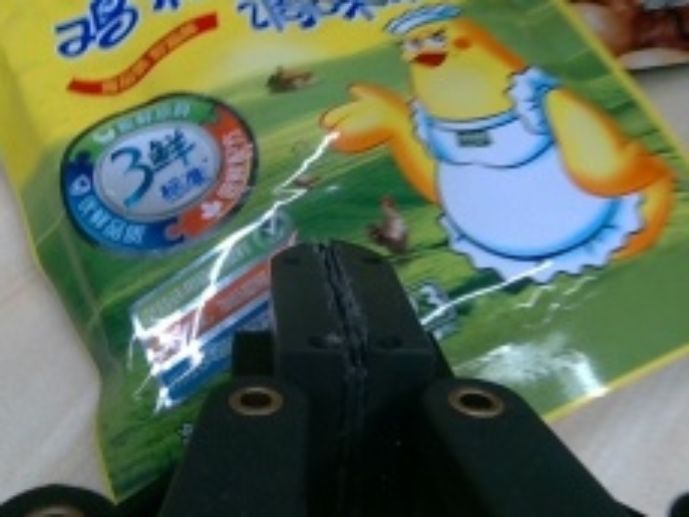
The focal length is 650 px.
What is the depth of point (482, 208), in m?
0.128
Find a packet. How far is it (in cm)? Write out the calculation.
Location: (293, 67)
Edges: (37, 253), (603, 49)
Span in the image = sqrt((603 - 37)**2 + (253 - 49)**2) = 602 px
Actual span ~ 14.2 cm
Distance from the camera = focal length * actual span / span in the image = 650 * 14.2 / 602 = 15.3 cm
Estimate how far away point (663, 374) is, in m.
0.134
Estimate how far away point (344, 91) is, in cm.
14.2
